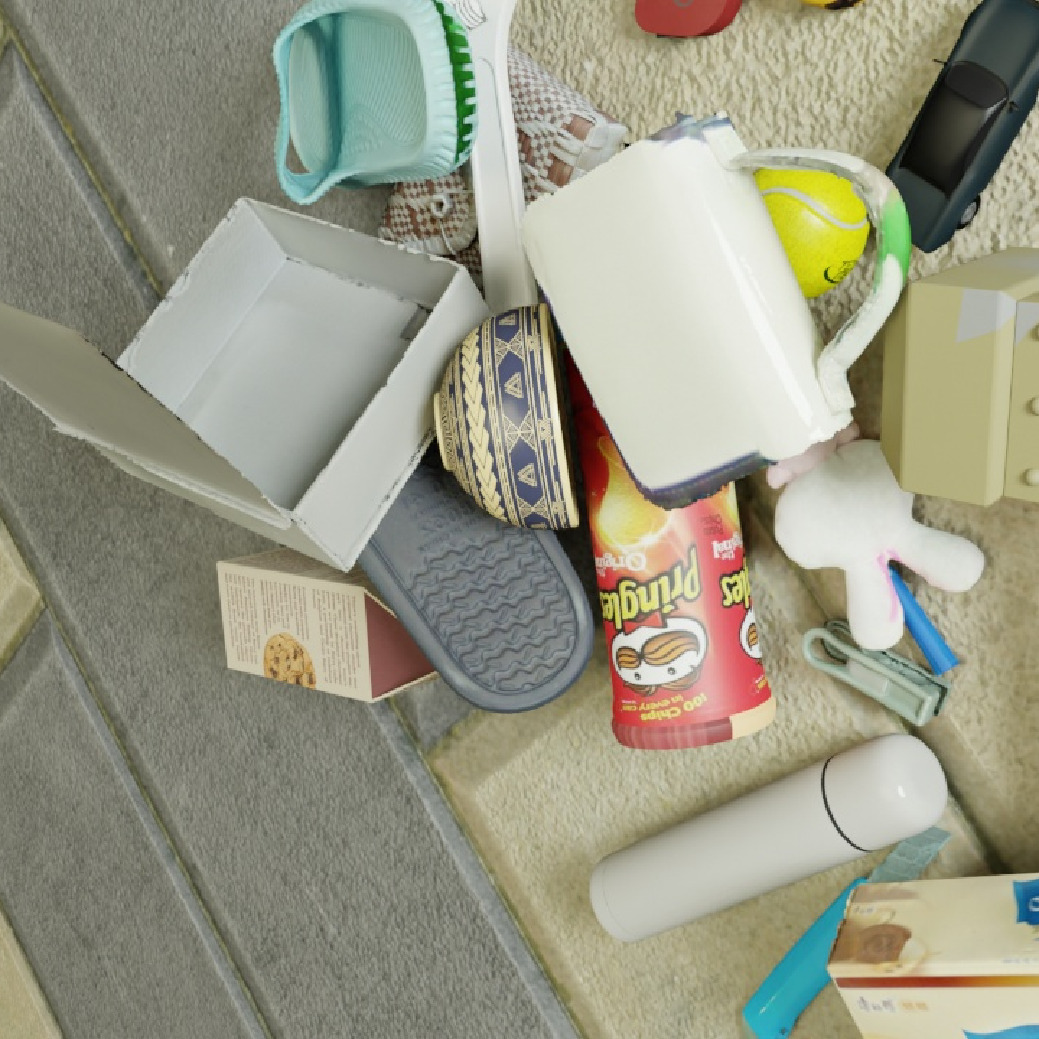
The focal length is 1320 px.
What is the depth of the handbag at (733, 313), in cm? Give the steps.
Edges: (576, 369), (904, 205)
Actual span across the line of sight ≈ 15.5 cm
Span in pixels = √((904 − 576)² + (369 − 205)²) = 367 px
Depth = focal length × actual span / span in pixels = 1320 × 15.5 / 367 = 55.7 cm
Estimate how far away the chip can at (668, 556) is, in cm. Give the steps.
Edges: (566, 353), (621, 743)
Actual span across the line of sight ≈ 20.3 cm
Span in pixels = √((621 − 566)² + (743 − 353)²) = 394 px
Depth = focal length × actual span / span in pixels = 1320 × 20.3 / 394 = 68.0 cm
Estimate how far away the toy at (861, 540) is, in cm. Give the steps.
Edges: (826, 444), (946, 591)
Actual span across the line of sight ≈ 9.1 cm
Span in pixels = √((946 − 826)² + (591 − 444)²) = 190 px
Depth = focal length × actual span / span in pixels = 1320 × 9.1 / 190 = 63.2 cm
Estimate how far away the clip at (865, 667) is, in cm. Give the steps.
Edges: (806, 631), (941, 709)
Actual span across the line of sight ≈ 7.7 cm
Span in pixels = √((941 − 806)² + (709 − 631)²) = 156 px
Depth = focal length × actual span / span in pixels = 1320 × 7.7 / 156 = 65.2 cm
